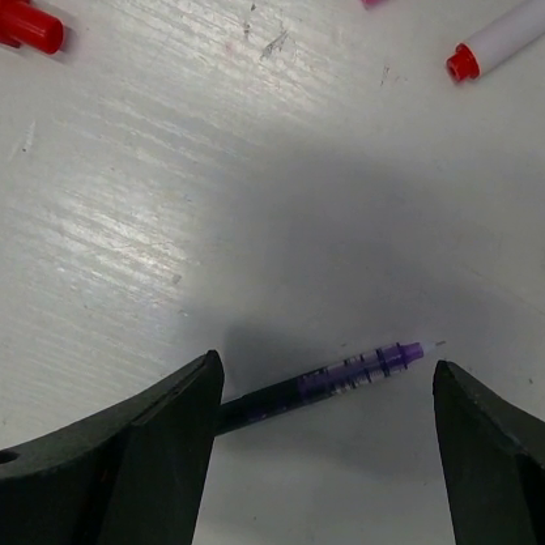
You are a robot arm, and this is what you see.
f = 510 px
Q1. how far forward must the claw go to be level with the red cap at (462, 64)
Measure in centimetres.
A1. 5 cm

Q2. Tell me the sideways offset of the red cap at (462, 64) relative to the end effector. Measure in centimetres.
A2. right: 3 cm

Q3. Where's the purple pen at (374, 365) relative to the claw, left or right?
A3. right

